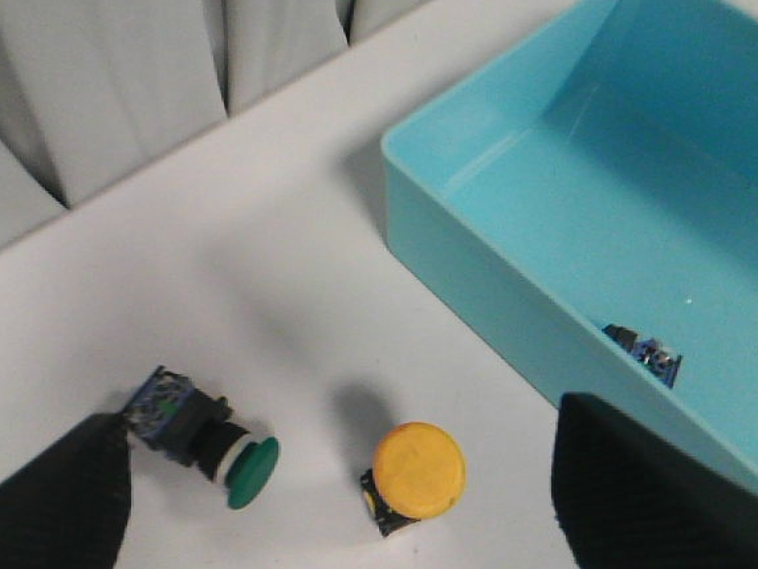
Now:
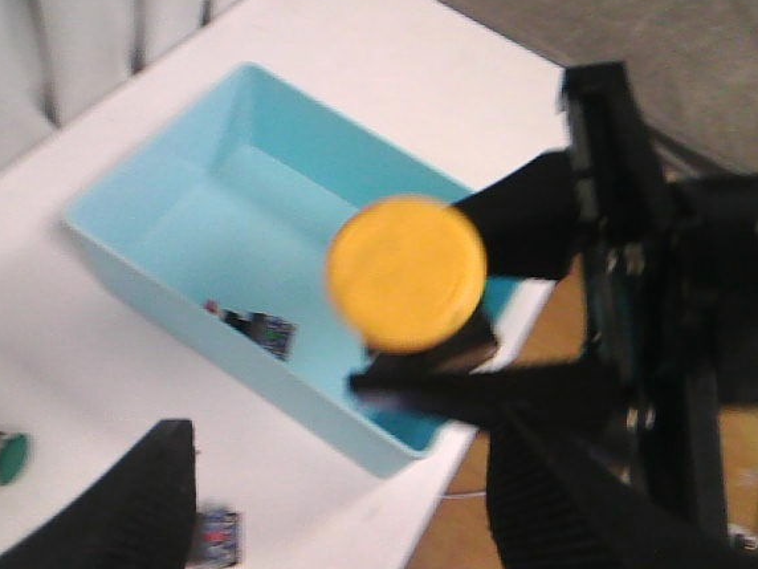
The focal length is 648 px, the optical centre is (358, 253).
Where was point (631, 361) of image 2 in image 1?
out of view
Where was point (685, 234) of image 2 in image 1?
out of view
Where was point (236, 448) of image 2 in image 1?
hidden
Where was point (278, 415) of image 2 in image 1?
hidden
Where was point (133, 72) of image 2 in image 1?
out of view
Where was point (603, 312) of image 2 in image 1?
out of view
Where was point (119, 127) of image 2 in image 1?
[428, 45]
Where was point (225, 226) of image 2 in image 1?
[563, 194]
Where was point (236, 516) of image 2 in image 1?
out of view
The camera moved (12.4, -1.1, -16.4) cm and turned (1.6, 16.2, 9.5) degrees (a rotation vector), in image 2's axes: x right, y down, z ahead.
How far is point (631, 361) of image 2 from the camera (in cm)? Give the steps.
Match in image 1: out of view, so can't triangulate
Estimated depth ≈ 16.7 cm
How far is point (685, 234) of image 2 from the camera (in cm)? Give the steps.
Match in image 1: out of view, so can't triangulate
Estimated depth ≈ 15.7 cm
